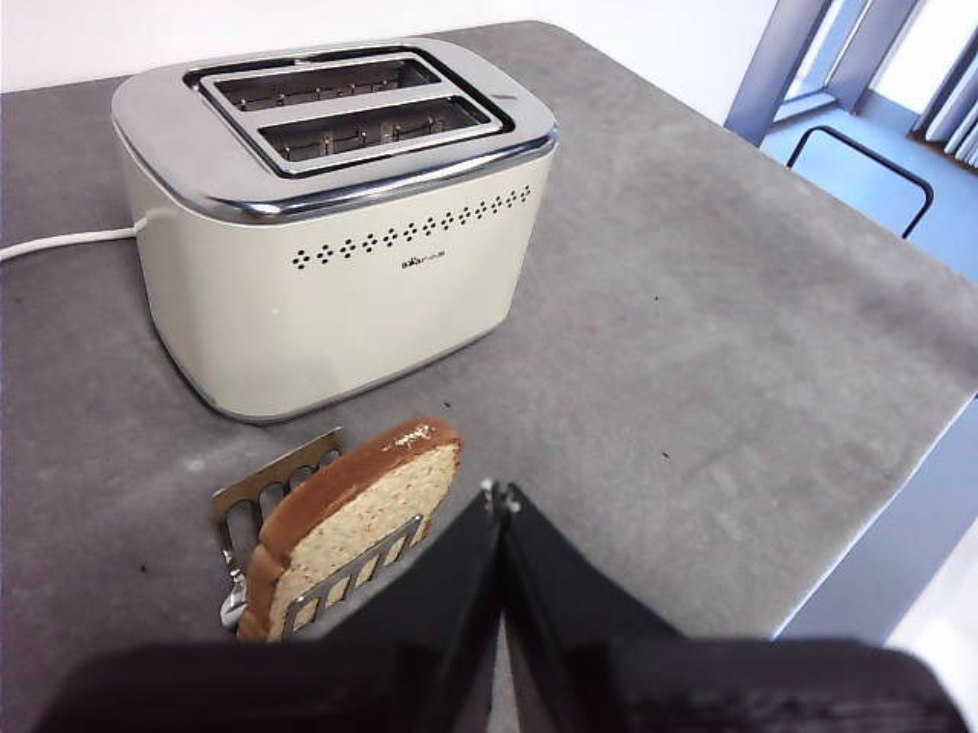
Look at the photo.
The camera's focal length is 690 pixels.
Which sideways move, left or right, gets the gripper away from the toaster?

Right.

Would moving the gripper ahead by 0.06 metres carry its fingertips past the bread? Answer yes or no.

No.

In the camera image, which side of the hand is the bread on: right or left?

Left.

